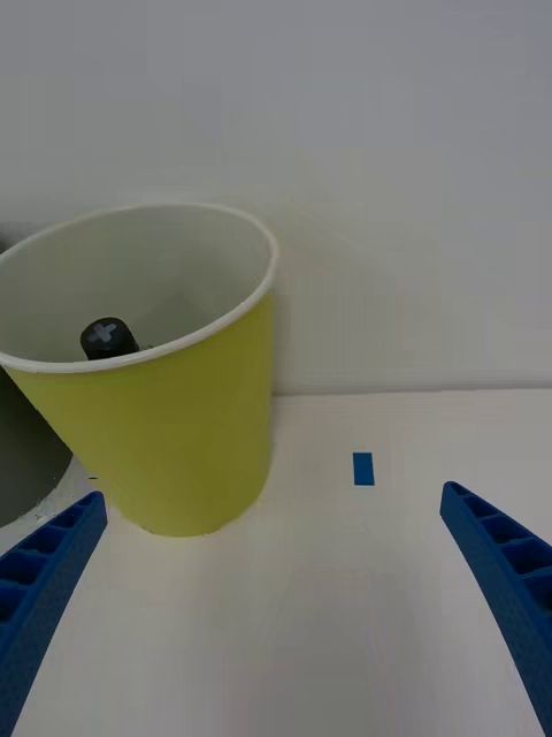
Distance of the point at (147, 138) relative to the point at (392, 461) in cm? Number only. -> 35.5
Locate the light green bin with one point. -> (173, 403)
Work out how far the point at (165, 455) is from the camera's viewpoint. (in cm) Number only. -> 30.4
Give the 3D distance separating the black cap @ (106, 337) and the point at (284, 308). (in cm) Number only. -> 20.3
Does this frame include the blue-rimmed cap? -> no
